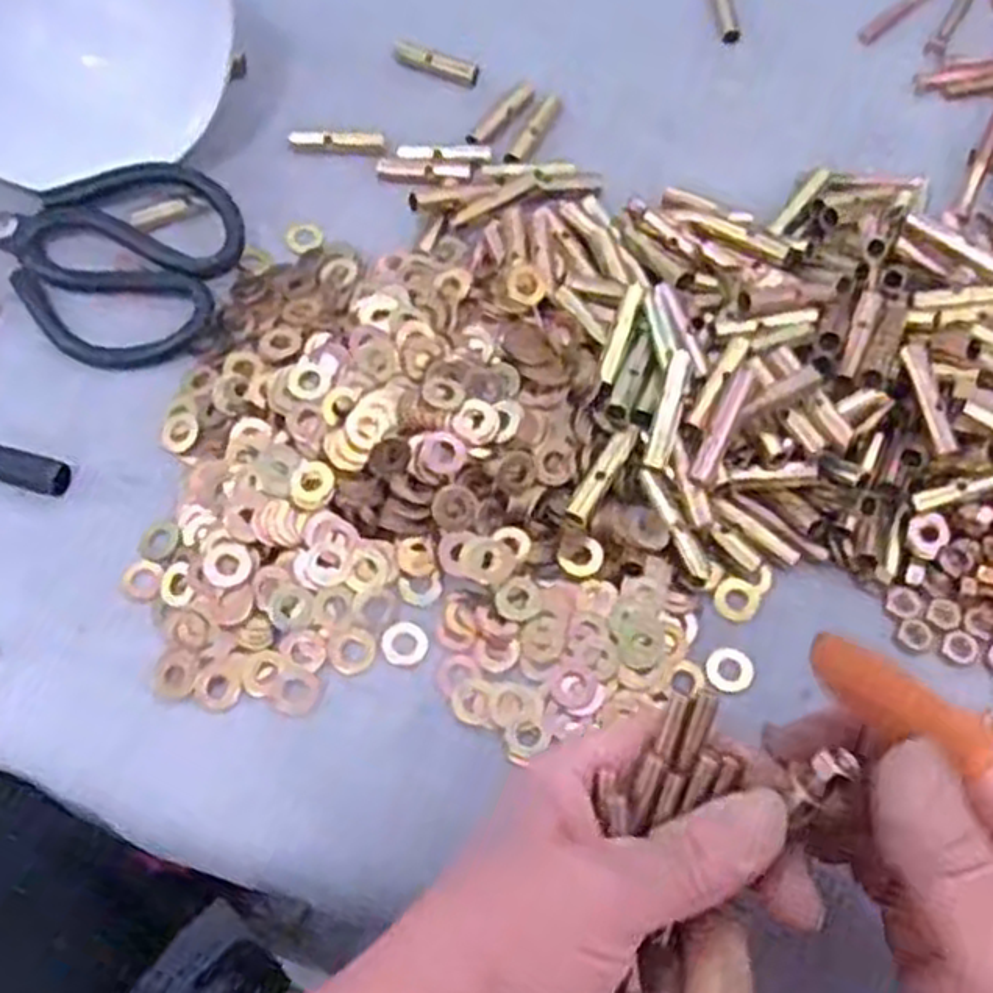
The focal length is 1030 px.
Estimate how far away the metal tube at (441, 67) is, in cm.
50.8
